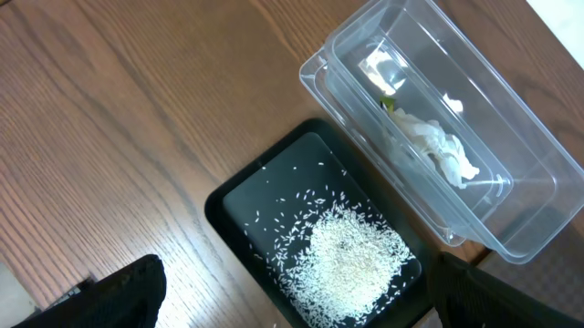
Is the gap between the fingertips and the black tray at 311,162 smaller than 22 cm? No.
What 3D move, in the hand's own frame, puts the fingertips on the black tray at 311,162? 2.3 cm to the right, 10.2 cm down and 29.0 cm forward.
